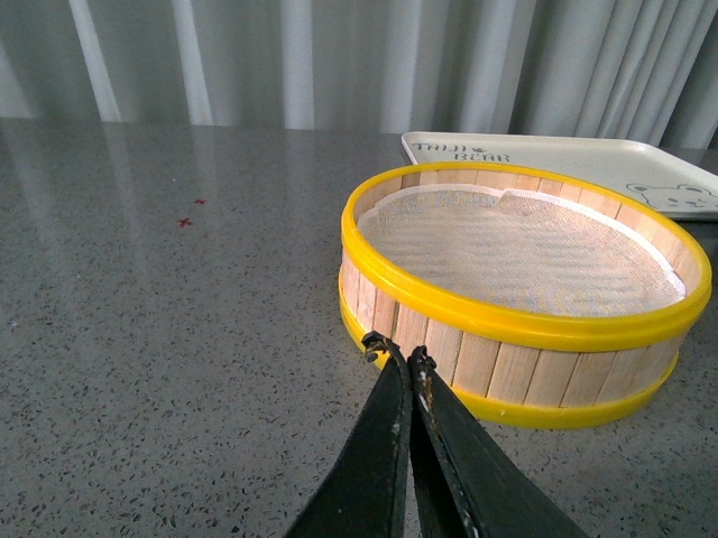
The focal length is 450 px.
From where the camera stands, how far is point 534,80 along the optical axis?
0.700 m

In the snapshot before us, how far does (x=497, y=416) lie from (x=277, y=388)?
115 mm

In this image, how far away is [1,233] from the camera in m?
0.374

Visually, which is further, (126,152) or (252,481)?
(126,152)

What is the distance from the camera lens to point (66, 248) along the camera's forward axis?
0.358 metres

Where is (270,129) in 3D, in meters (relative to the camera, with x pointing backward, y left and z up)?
(-0.697, 0.137, 0.228)

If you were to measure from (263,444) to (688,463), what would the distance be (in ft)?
0.669

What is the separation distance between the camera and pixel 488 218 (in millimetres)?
370

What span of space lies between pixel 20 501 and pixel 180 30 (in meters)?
0.634

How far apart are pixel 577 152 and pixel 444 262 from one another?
48.4 cm

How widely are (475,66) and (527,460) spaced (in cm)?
62.4

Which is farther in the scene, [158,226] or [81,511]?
[158,226]

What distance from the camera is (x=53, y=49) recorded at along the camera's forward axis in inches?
25.94

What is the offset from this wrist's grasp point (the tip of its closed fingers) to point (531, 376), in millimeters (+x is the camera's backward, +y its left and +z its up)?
(-106, -71, -25)

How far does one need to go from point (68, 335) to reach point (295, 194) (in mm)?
260

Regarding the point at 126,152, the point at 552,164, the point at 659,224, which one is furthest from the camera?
the point at 552,164

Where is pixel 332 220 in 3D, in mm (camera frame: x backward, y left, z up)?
(-423, 25, 52)

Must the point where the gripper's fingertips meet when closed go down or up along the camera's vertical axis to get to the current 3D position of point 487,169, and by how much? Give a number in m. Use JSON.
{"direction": "up", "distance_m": 0.110}

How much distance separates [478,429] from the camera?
74mm

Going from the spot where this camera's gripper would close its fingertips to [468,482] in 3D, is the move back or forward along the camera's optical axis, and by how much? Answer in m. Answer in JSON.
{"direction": "back", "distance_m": 0.038}

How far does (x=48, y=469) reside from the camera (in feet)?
0.641

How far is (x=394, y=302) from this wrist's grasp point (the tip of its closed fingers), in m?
0.125

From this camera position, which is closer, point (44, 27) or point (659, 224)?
point (659, 224)

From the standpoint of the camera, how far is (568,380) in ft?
0.684

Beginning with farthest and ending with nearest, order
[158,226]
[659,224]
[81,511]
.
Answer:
[158,226]
[659,224]
[81,511]

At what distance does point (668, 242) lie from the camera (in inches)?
11.43

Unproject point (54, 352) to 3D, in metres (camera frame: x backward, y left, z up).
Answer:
(-0.257, 0.176, -0.044)
